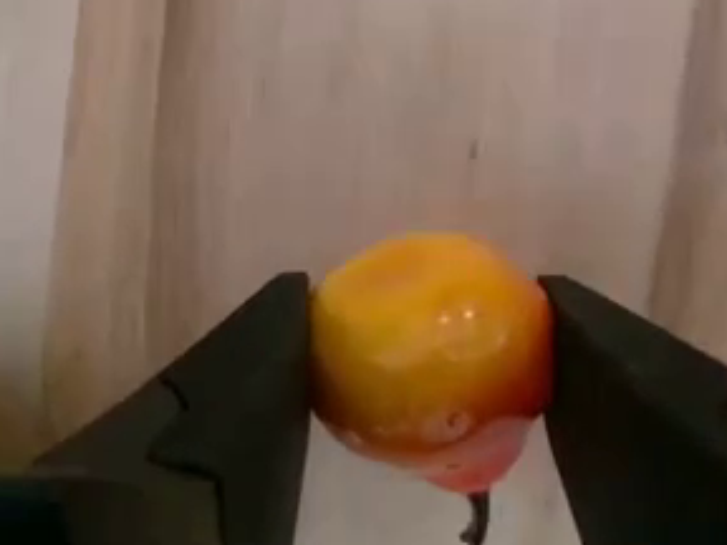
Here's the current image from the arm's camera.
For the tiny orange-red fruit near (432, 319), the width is 1.1 in.
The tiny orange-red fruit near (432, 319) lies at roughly 3.4 in from the camera.
